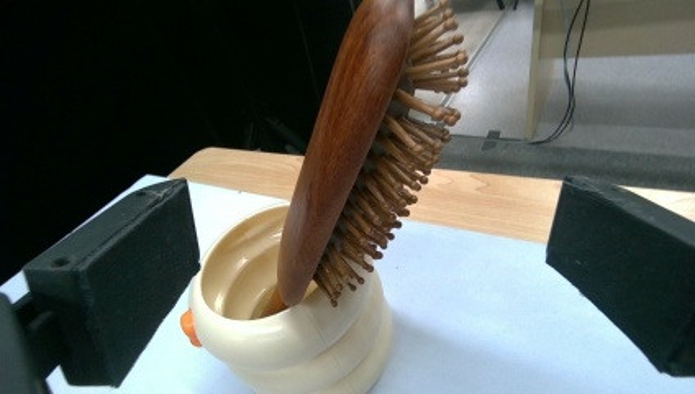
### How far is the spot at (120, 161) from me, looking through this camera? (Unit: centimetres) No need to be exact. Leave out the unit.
108

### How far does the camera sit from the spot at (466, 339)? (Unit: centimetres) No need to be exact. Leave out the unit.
23

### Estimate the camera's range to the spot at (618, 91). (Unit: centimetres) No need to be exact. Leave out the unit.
158

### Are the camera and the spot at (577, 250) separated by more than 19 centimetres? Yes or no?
No

